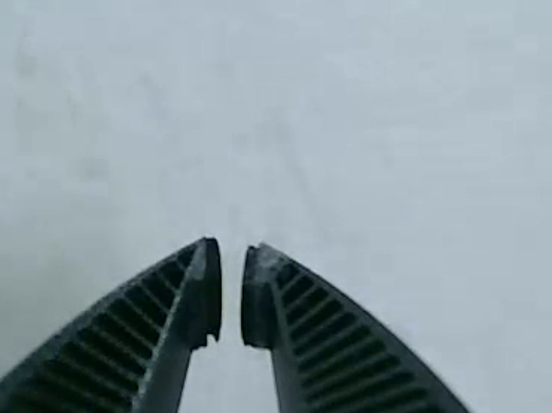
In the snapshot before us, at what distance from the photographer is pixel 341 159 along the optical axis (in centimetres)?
20.5

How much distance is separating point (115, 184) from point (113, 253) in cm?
2.1

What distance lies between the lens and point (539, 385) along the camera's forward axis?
0.194 metres

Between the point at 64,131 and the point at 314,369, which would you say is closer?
the point at 314,369

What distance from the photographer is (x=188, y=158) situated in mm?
203

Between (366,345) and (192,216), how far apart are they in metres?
0.104

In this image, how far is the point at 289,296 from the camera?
0.393ft

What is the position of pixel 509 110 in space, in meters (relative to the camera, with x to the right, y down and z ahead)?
(0.072, -0.030, 0.211)

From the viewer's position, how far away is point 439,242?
0.661 feet

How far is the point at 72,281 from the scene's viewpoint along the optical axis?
0.194 m

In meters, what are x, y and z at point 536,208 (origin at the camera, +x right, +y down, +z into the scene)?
(0.077, 0.000, 0.205)

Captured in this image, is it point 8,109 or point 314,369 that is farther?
point 8,109

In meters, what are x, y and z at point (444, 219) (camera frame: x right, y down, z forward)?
(0.050, 0.004, 0.203)

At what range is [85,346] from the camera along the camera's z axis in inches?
3.99

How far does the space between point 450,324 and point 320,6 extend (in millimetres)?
106

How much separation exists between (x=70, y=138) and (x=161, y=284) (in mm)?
96

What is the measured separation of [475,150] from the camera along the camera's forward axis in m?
0.208

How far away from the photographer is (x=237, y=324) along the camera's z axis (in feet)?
0.633

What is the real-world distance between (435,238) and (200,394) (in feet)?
0.265

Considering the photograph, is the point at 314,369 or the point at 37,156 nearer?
the point at 314,369

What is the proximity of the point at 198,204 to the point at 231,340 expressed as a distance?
0.041m
